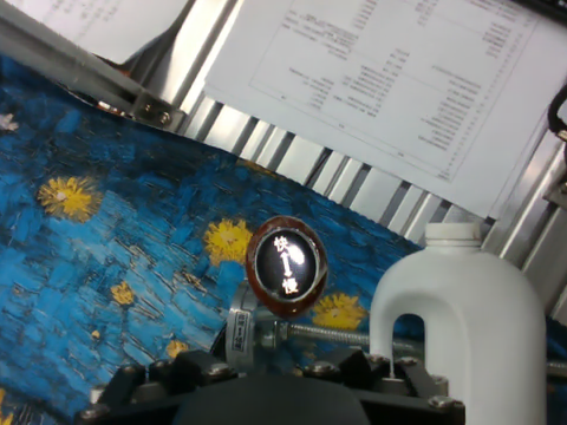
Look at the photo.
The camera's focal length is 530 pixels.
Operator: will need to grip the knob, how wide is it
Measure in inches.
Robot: About 1.7 inches.
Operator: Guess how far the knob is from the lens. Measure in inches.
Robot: The camera is 10.2 inches from the knob.
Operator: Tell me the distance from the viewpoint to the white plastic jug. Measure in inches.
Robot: 14.9 inches.
